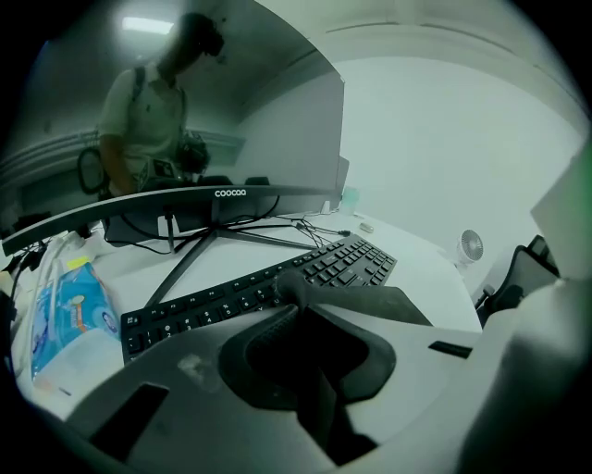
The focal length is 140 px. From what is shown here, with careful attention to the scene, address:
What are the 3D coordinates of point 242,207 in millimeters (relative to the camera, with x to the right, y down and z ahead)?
(-132, -66, 314)

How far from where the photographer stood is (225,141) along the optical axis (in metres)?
0.14

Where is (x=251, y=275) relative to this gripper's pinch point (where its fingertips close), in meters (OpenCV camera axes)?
(-0.066, -0.005, 0.052)

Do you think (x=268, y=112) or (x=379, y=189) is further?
(x=379, y=189)

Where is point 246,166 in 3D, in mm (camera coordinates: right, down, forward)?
(-71, -95, 172)

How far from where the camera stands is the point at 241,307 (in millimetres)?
122

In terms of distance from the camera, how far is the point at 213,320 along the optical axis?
0.335 ft

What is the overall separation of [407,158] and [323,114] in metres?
0.58

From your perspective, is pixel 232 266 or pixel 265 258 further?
pixel 265 258

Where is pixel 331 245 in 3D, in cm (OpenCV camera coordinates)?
(6.5, 2.0, 26.8)

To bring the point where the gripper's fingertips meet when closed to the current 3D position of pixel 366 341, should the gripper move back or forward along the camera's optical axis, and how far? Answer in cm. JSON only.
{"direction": "back", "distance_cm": 5.6}

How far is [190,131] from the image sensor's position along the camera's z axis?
0.10 m

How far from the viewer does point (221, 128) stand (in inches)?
5.03

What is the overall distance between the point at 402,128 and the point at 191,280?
3.213ft

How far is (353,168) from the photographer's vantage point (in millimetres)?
748

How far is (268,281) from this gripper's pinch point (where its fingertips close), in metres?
0.07

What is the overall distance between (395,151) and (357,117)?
0.32m

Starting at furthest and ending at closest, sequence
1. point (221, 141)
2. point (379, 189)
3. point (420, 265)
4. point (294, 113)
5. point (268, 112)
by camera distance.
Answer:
point (379, 189)
point (420, 265)
point (294, 113)
point (268, 112)
point (221, 141)

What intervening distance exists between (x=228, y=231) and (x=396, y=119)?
92.2 centimetres

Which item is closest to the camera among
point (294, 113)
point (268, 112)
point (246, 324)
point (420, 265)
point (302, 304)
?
point (246, 324)

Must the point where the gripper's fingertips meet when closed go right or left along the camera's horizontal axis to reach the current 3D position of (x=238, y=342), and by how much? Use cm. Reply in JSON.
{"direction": "left", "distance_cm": 3.8}

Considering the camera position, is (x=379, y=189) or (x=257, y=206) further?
(x=379, y=189)

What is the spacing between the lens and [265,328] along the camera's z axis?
71 millimetres

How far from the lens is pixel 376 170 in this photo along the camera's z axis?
0.66 meters

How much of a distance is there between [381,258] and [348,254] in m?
0.08

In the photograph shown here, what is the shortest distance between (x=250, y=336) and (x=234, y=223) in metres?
0.29

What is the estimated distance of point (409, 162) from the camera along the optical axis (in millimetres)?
542
